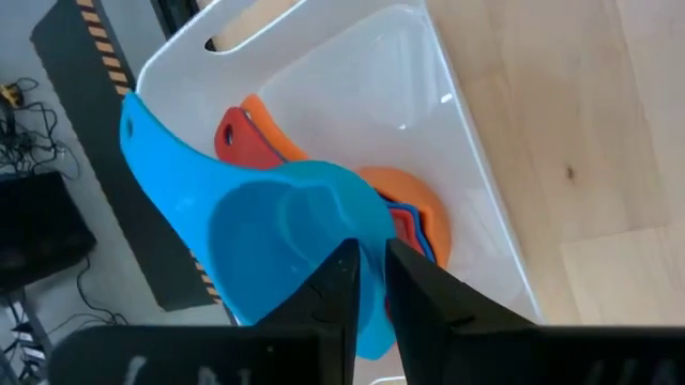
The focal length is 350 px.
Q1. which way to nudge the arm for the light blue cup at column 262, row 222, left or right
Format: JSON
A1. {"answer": "left"}

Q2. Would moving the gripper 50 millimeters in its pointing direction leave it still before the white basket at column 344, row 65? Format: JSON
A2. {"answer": true}

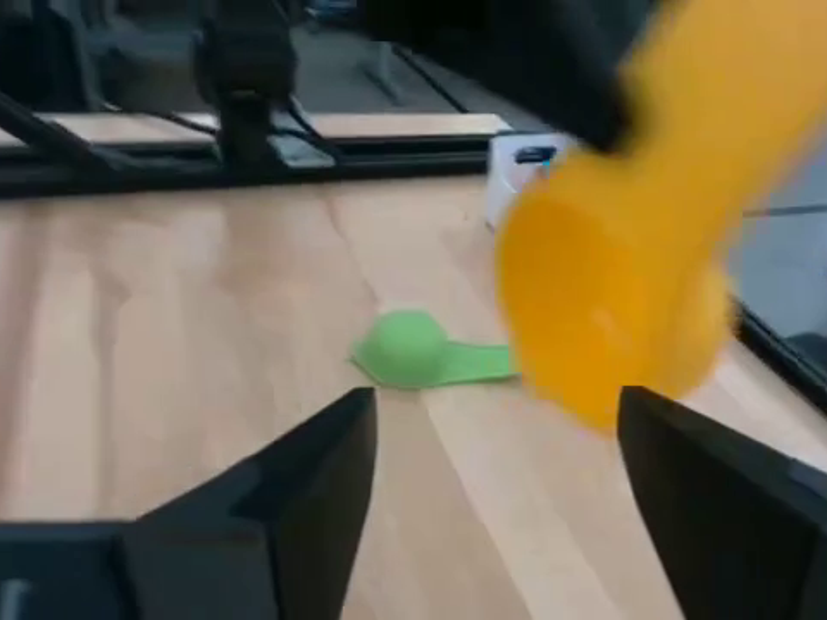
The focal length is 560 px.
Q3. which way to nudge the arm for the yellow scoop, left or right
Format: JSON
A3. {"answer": "right"}

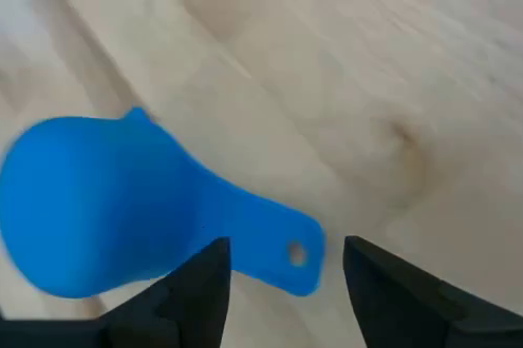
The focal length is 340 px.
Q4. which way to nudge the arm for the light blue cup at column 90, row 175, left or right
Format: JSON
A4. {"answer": "left"}

